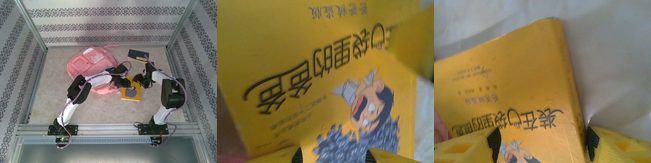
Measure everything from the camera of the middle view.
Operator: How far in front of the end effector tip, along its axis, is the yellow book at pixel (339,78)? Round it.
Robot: 0.03 meters
